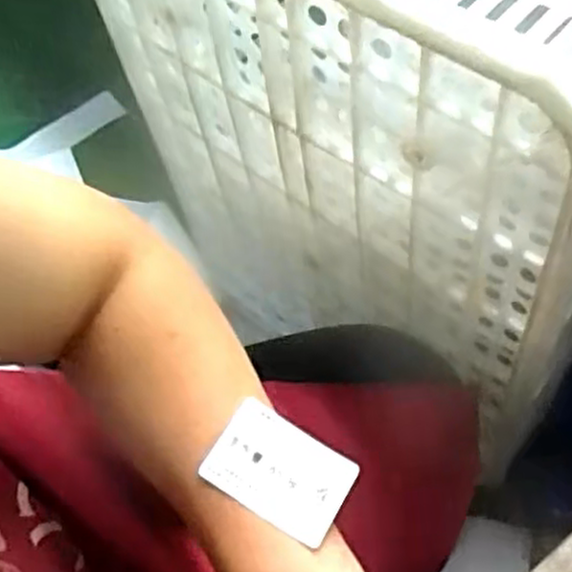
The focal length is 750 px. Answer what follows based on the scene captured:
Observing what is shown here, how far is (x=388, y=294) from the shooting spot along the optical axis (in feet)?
1.898

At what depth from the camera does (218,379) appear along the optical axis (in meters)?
0.347

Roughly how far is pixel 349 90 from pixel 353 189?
0.084m

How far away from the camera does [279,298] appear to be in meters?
0.743

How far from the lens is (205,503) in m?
0.331

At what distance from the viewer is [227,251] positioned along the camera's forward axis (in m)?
0.747

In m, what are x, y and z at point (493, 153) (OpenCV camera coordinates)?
(0.109, -0.069, 0.380)

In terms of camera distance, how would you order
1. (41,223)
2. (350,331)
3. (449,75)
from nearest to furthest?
(41,223)
(449,75)
(350,331)

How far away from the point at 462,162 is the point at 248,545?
222 mm

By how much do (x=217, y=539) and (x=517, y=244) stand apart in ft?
0.756

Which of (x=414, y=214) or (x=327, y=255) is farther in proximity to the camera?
(x=327, y=255)

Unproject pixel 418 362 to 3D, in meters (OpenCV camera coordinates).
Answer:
(0.083, 0.048, 0.464)

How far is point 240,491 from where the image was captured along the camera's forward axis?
0.331m

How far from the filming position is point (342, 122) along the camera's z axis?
1.487 feet

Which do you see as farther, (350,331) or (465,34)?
(350,331)

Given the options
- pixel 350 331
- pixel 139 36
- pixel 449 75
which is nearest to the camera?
pixel 449 75

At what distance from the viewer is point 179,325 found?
351mm

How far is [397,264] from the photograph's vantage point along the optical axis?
0.531 metres

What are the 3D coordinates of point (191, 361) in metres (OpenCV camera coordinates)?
(-0.042, 0.034, 0.347)

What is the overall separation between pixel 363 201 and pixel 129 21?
22.9cm

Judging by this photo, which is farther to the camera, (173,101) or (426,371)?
(173,101)

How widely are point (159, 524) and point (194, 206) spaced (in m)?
0.345

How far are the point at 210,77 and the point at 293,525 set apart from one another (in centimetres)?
32.1
